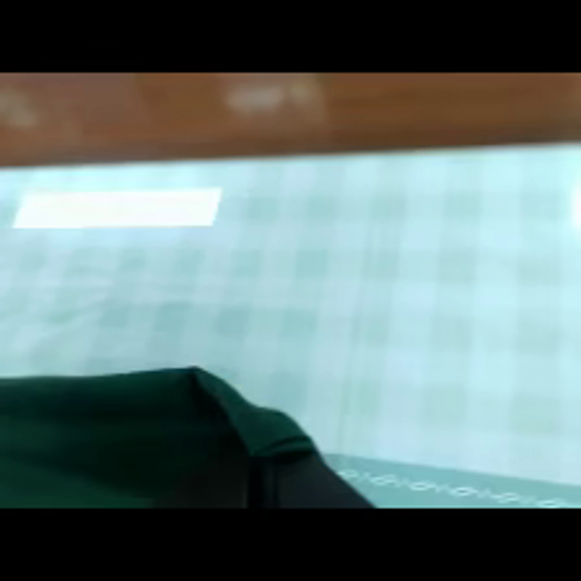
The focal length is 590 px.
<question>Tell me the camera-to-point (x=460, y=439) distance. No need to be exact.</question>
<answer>22 inches</answer>
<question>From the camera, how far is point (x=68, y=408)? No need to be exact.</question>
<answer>25 inches</answer>
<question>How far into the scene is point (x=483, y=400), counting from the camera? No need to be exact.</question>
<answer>22 inches</answer>
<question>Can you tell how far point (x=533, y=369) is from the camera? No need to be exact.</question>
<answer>22 inches</answer>
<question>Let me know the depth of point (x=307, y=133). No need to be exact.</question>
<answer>30 inches</answer>
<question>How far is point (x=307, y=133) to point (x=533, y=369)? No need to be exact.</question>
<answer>16 inches</answer>
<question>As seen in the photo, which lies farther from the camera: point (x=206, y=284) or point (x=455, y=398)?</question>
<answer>point (x=206, y=284)</answer>
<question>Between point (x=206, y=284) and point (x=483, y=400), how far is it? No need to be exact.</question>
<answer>13 inches</answer>
